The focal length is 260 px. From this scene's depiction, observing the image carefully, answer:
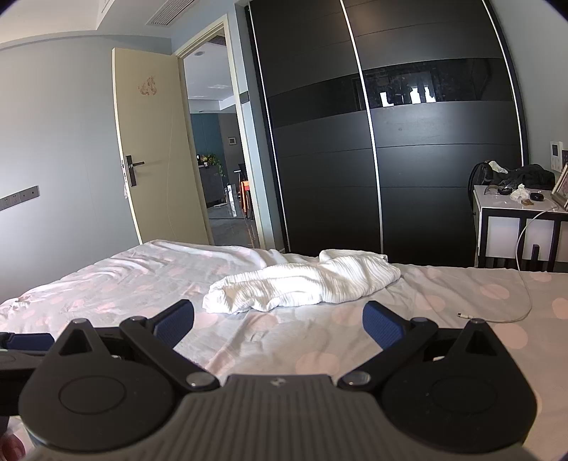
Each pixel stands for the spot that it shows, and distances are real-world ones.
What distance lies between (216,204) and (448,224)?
4647mm

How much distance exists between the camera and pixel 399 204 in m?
1.48

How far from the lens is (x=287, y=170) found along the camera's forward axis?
192.5 centimetres

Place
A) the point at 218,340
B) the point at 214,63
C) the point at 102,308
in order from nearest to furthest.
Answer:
the point at 218,340, the point at 102,308, the point at 214,63

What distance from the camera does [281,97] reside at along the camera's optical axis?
5.723ft

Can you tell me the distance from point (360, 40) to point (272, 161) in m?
1.12

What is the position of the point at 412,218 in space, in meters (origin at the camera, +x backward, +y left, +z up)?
(-1.446, -0.795, 0.112)

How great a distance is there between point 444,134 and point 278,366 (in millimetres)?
1413

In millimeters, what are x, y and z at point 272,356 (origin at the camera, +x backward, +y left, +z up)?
(-430, 13, -207)

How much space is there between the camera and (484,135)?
1.02 meters

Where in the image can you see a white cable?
(530, 304)

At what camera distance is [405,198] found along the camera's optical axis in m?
1.44

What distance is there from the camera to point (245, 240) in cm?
323.5

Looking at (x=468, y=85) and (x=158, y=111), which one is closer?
(x=468, y=85)

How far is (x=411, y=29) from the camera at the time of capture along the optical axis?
3.336ft

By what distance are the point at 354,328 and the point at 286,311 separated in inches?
6.51

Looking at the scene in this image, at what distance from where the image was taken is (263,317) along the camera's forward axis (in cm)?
55.3

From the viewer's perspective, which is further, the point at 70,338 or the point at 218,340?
the point at 218,340
